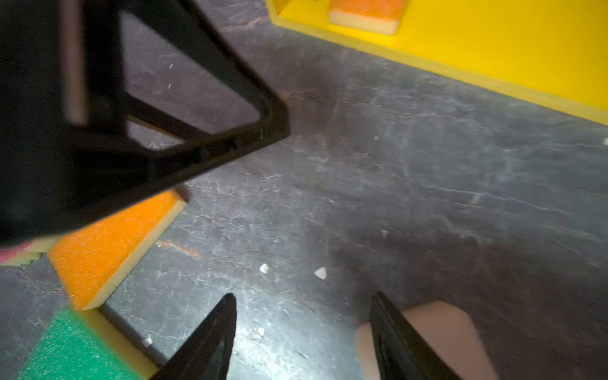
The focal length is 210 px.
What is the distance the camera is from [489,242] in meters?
0.158

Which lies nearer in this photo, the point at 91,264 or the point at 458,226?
the point at 458,226

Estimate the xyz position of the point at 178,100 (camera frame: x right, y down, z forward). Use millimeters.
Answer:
(-143, -92, 250)

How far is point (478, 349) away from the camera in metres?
0.123

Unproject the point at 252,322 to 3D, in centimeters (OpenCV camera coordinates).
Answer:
(-3.8, 10.3, 17.1)

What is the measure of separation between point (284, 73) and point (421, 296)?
23.2 centimetres

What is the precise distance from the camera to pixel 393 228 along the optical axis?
0.565 ft

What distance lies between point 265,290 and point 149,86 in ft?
0.874

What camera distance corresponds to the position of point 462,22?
0.198m

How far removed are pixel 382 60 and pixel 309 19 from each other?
91 millimetres

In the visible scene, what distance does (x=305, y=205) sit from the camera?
0.190 meters

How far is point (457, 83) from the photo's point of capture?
19.7 centimetres

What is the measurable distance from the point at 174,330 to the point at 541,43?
1.261 ft

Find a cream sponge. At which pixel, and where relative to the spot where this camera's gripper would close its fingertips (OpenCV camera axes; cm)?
(444,328), offset (8.9, 3.1, 3.5)

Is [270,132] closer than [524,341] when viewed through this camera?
Yes

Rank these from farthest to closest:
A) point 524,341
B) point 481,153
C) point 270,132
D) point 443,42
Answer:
point 443,42 → point 481,153 → point 524,341 → point 270,132

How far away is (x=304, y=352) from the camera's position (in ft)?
0.522

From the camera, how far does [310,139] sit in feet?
0.679
